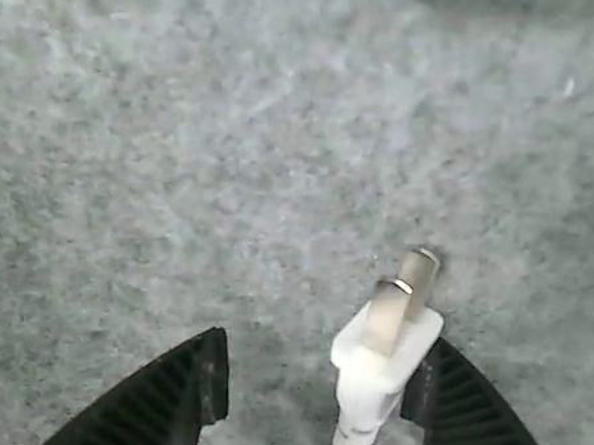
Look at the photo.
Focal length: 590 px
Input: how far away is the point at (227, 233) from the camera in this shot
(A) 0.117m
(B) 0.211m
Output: A
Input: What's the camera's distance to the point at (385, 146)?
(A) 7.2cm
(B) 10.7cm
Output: B
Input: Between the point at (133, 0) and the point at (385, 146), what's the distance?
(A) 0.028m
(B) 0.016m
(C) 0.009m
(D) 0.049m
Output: D
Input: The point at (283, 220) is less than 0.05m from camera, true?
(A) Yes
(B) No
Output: B
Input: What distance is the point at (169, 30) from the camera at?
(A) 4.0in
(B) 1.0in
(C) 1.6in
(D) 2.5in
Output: A
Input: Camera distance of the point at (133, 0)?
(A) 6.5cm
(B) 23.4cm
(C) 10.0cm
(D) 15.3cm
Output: C
